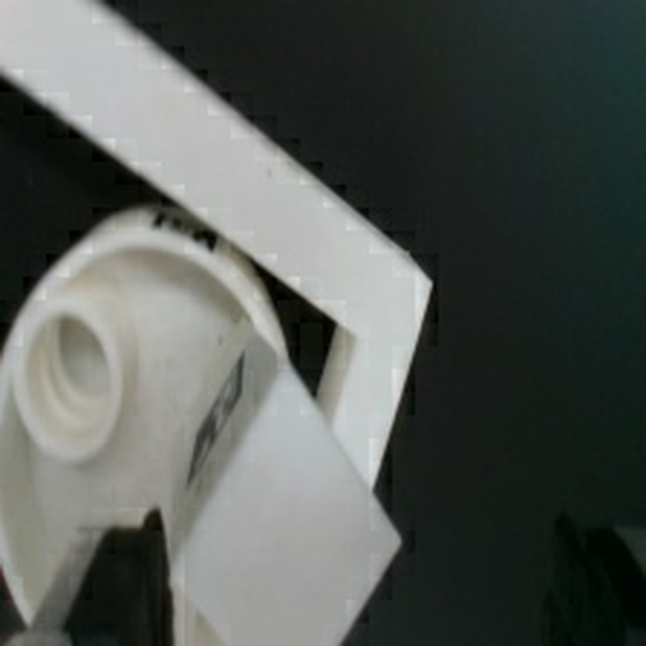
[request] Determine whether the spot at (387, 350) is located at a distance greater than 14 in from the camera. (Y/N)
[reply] N
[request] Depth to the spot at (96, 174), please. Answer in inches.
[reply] about 6.4 in
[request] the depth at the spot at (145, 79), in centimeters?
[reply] about 13.4 cm
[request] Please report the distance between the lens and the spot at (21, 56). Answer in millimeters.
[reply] about 129 mm
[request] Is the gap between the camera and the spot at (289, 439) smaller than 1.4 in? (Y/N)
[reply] N
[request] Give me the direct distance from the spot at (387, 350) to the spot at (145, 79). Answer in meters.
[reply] about 0.090 m
